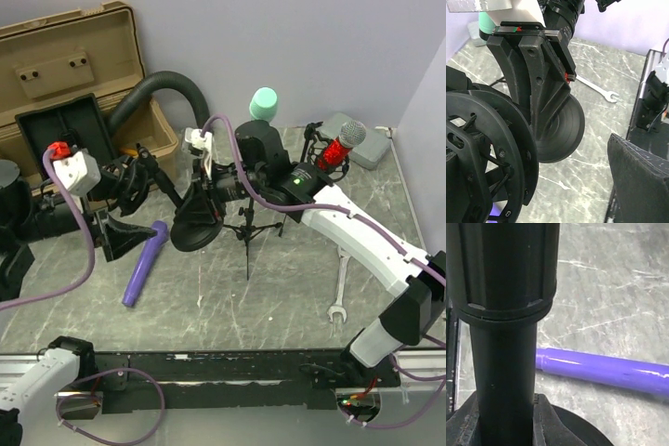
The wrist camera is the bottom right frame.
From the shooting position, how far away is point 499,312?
84 millimetres

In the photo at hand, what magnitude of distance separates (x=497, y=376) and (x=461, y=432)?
18 mm

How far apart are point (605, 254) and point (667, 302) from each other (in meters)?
0.115

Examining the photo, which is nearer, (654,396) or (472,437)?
(472,437)

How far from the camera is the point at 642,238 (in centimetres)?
54.2

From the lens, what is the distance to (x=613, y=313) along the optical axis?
0.501m

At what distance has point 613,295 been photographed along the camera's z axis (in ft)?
1.682

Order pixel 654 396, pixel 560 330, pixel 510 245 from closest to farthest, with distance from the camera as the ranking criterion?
pixel 510 245 < pixel 654 396 < pixel 560 330

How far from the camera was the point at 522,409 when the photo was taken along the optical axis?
0.105 m

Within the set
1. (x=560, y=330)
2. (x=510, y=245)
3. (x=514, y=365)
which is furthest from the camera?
(x=560, y=330)

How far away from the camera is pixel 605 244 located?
54.9 cm

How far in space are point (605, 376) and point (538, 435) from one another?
35.1 cm

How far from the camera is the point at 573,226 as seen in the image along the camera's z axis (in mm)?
573

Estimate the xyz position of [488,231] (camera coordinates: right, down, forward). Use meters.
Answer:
(-0.014, -0.020, 0.072)

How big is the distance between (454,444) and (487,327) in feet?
0.096

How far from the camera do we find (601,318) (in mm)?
502

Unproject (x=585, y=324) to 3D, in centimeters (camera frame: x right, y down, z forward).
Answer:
(3.6, -1.3, 50.3)

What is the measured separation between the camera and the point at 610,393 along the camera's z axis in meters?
0.458

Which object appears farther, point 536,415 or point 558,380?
point 558,380

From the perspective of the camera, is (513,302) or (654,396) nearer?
(513,302)

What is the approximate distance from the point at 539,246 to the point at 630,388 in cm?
37.7

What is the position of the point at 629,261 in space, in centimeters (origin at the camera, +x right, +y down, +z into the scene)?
(9.8, -10.0, 53.1)

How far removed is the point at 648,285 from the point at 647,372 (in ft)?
0.452
